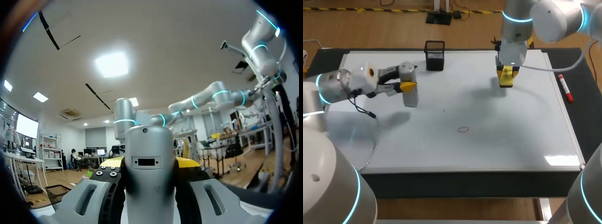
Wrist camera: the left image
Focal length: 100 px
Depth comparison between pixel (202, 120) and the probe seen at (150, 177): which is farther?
Pixel (202, 120)
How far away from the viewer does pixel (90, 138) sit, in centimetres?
479.6 centimetres
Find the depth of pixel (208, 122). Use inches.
178.6 inches
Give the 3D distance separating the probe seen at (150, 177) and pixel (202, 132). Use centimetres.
522.0 centimetres
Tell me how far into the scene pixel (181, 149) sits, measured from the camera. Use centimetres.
440.2 centimetres
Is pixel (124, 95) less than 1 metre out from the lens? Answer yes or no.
No
